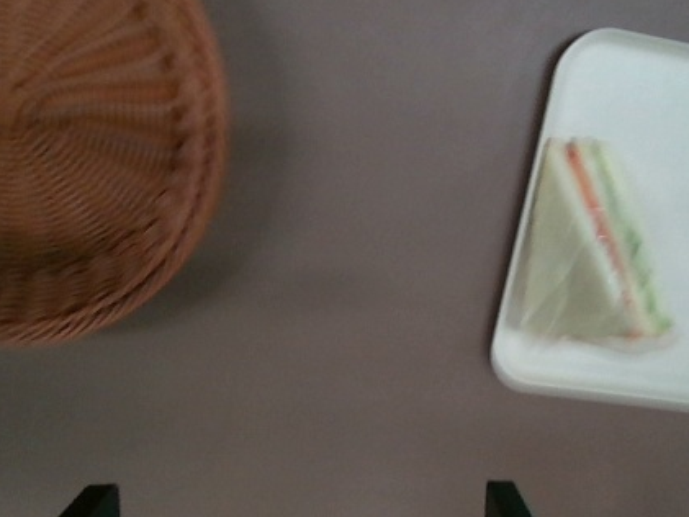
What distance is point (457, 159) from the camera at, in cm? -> 44.1
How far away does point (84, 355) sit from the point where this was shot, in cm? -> 47.8
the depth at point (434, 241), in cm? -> 45.7
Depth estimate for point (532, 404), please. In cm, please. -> 49.0
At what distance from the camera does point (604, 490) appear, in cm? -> 51.0
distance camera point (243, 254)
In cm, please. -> 45.8
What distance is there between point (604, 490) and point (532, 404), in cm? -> 10.2
